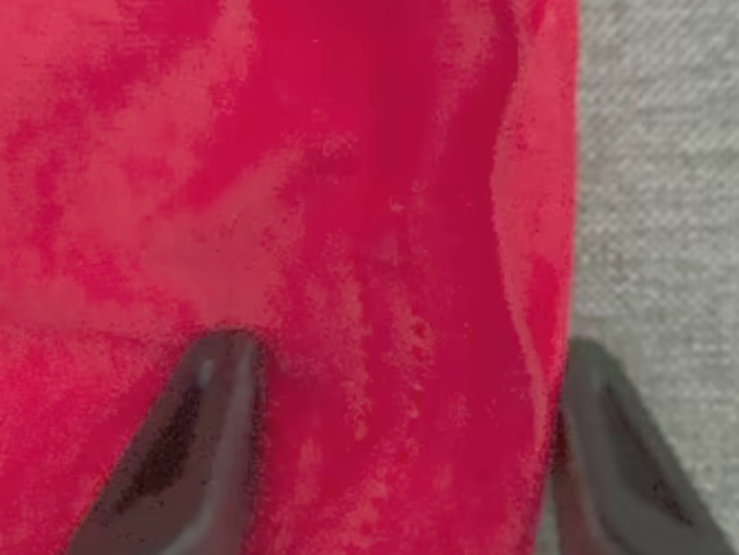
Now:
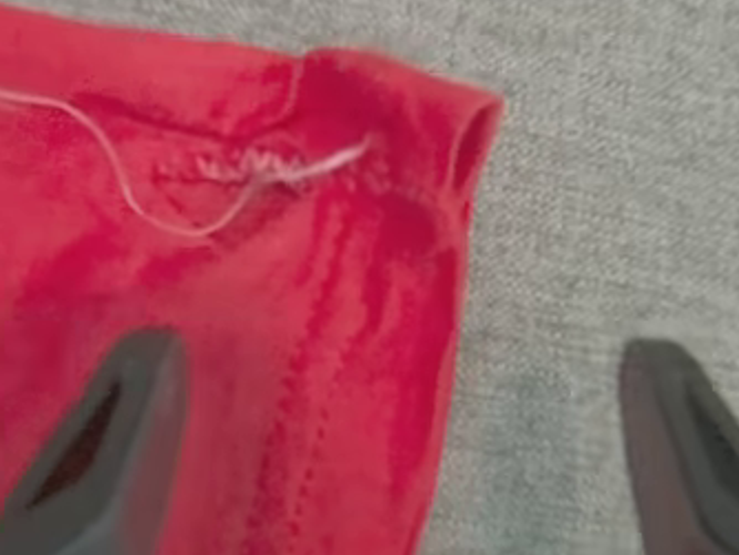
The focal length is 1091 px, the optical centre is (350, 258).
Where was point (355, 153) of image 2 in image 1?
moved
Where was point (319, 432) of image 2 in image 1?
moved
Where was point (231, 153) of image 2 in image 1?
moved
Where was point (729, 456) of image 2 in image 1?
on the gripper
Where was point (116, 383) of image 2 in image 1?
on the gripper
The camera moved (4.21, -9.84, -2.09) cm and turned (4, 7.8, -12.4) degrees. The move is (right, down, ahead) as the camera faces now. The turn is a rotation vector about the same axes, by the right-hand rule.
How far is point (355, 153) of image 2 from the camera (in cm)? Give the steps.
Match in image 1: it moved, so can't triangulate
Estimated depth: about 11.7 cm
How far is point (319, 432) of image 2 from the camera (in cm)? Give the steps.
Match in image 1: it moved, so can't triangulate
Estimated depth: about 11.7 cm
